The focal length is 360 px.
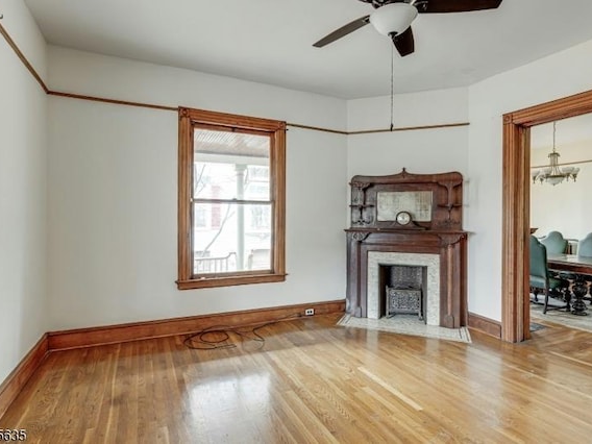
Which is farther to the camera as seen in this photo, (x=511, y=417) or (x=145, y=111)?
(x=145, y=111)

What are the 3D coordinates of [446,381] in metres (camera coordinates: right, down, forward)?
(1.20, 1.27, 2.83)

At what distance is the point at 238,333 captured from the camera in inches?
160

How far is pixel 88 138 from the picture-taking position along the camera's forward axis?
141 inches

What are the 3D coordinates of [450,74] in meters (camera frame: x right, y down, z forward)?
(1.73, -1.65, 3.98)

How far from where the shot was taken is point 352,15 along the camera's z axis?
2.85 metres

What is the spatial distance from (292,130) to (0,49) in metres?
2.91

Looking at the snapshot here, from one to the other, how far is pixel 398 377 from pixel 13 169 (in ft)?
10.8

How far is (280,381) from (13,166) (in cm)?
252

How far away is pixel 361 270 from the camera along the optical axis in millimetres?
4639

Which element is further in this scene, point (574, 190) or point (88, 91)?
point (574, 190)

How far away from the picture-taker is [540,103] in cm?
354

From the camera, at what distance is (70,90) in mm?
3527

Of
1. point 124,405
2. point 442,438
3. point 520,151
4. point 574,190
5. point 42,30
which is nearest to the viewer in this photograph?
point 442,438

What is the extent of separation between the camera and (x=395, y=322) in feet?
14.4

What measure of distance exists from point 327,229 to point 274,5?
9.12 feet

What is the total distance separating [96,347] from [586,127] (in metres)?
7.74

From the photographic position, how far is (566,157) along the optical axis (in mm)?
7037

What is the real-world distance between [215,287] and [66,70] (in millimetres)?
2647

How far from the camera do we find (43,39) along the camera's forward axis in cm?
330

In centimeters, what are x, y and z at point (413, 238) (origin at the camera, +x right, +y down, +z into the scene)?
(143, 20, 436)

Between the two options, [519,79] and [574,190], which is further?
[574,190]

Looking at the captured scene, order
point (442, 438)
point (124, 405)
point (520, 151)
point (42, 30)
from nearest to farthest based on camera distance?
point (442, 438) < point (124, 405) < point (42, 30) < point (520, 151)
